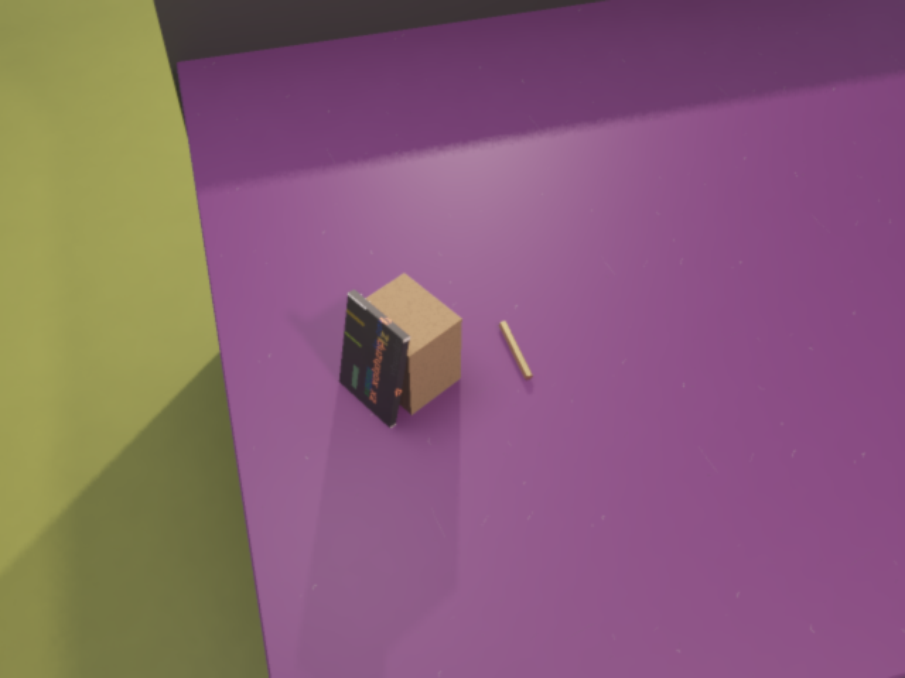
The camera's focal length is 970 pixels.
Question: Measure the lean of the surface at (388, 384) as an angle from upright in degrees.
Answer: 11

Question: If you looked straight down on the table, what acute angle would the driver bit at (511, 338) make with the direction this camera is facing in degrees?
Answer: 20

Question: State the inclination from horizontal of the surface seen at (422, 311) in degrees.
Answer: 0

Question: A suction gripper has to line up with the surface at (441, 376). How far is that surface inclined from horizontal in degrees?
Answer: 90

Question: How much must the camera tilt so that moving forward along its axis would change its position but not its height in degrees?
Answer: 50

